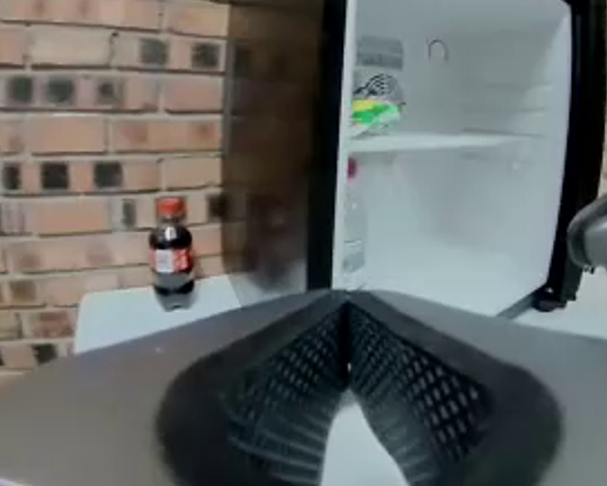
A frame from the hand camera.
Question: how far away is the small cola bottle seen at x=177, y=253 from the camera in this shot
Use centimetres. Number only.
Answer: 45.7

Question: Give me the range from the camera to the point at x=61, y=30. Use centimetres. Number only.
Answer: 34.6

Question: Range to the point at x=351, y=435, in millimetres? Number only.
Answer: 321

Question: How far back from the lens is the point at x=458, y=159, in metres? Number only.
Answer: 0.543

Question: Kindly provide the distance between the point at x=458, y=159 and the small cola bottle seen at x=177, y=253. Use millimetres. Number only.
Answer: 474

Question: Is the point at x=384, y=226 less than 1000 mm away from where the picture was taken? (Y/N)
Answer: Y.

